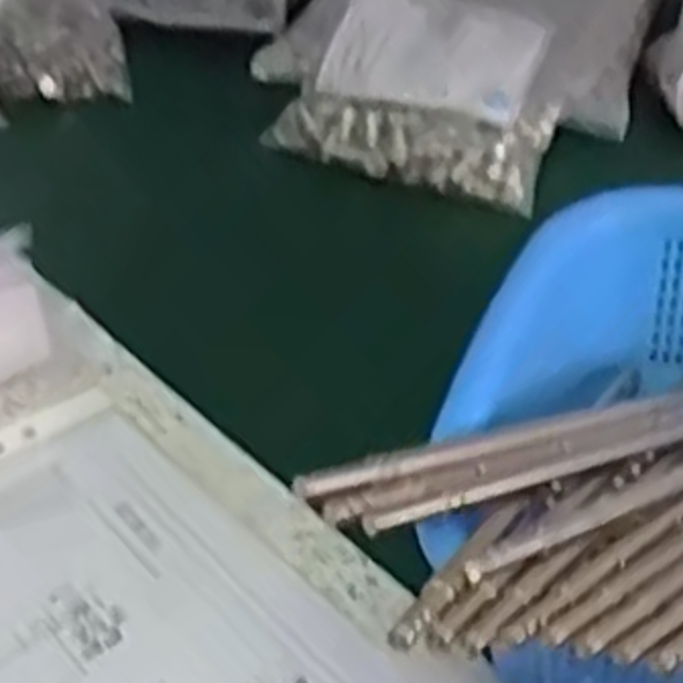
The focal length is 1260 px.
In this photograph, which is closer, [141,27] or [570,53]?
[570,53]

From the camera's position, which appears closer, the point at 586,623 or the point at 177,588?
the point at 586,623

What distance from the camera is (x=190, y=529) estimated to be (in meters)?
0.437

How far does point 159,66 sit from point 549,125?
0.216 metres

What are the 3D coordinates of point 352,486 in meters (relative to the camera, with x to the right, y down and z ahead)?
(0.003, 0.037, 0.321)

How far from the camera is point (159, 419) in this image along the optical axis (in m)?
0.485

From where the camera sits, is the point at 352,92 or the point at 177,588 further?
the point at 352,92

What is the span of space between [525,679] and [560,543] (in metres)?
0.073

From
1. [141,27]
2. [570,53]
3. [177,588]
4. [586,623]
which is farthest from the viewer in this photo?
[141,27]

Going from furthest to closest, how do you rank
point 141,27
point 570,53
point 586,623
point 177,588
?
point 141,27, point 570,53, point 177,588, point 586,623

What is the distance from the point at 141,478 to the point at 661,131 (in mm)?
307

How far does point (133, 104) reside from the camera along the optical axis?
2.256ft

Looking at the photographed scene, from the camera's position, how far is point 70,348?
1.663ft

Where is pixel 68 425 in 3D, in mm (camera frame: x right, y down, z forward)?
(-101, 32, 479)

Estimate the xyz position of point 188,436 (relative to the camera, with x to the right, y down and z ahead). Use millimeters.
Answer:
(-57, 36, 481)

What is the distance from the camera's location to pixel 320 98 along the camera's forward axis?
613 mm

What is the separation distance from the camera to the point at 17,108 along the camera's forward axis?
0.657 metres

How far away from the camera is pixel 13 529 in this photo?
17.08 inches

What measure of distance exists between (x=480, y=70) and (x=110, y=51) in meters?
0.201

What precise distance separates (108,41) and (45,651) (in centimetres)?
38.4

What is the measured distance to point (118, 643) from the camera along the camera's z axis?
394 millimetres

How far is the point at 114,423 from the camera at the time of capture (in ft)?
1.572

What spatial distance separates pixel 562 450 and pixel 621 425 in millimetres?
30
